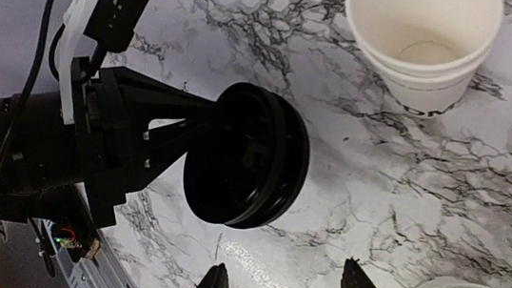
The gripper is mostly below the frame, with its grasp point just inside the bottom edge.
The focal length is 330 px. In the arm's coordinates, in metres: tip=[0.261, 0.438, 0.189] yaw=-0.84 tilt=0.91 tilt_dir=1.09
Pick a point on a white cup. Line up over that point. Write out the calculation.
White cup: pixel (424, 6)
Where the gripper would land: (370, 250)
Error right in the image ~ 0.067 m
Error up in the image ~ 0.152 m
Image right, in the arm's axes = (cos(yaw), sin(yaw)) = (cos(-0.84), sin(-0.84)) = (0.667, -0.745)
Image up, in the arm's axes = (-sin(yaw), cos(yaw)) = (0.745, 0.667)
Move = error right * image right + error up * image up = 0.067 * (0.667, -0.745) + 0.152 * (0.745, 0.667) = (0.158, 0.051) m
Target = tip + move = (0.261, 0.438) + (0.158, 0.051) = (0.419, 0.489) m
Length of the move = sqrt(0.158**2 + 0.051**2) = 0.166 m
Already lined up (within 0.02 m)? 0.166 >= 0.02, so no
